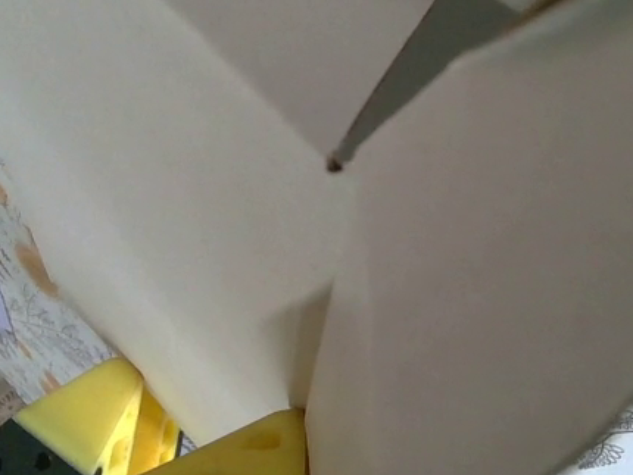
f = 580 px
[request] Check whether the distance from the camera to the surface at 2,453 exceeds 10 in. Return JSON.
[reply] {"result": false}
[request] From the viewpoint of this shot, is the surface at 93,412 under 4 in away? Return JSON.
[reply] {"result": false}
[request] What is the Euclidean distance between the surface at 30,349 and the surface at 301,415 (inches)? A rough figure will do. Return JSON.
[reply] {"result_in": 17}
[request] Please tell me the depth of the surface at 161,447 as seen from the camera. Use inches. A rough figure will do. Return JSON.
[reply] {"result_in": 9}
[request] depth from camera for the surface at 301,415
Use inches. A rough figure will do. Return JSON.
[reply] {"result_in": 3}
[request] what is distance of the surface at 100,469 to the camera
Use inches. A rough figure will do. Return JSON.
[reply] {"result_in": 7}
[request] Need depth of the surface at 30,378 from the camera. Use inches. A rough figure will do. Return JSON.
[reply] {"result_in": 21}
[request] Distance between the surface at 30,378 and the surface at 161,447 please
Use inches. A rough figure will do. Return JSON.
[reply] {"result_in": 14}
